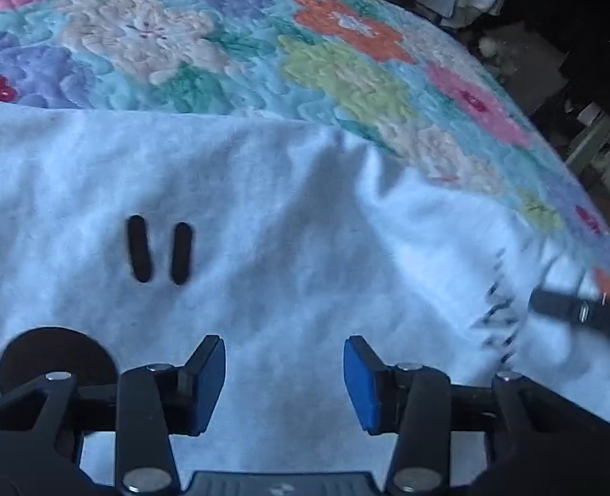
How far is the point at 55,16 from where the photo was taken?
303 mm

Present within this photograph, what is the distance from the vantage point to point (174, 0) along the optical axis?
39.9 cm

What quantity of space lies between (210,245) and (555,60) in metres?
1.57

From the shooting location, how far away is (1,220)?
163 mm

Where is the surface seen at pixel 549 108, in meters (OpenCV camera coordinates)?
(0.979, -0.547, 1.592)

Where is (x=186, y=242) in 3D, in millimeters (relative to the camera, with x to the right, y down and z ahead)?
(-52, -2, 199)

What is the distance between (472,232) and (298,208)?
104 mm

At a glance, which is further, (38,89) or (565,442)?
(38,89)

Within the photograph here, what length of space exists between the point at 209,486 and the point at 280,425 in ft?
0.42

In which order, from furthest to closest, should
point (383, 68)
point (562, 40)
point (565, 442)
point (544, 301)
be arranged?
point (562, 40), point (383, 68), point (544, 301), point (565, 442)

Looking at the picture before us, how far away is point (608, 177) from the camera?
271.6cm

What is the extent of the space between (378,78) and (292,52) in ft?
0.31

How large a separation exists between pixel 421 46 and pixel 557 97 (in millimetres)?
1260

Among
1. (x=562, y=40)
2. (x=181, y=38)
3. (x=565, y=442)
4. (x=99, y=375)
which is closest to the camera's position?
(x=565, y=442)

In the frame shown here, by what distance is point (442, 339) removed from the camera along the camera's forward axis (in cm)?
25.2

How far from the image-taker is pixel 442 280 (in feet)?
0.84

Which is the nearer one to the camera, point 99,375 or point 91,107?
point 99,375

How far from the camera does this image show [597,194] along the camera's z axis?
2545mm

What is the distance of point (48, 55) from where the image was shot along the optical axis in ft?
0.88

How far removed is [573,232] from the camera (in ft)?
1.37

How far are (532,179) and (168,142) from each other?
0.40 meters

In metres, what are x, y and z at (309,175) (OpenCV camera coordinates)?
(0.003, -0.038, 0.239)
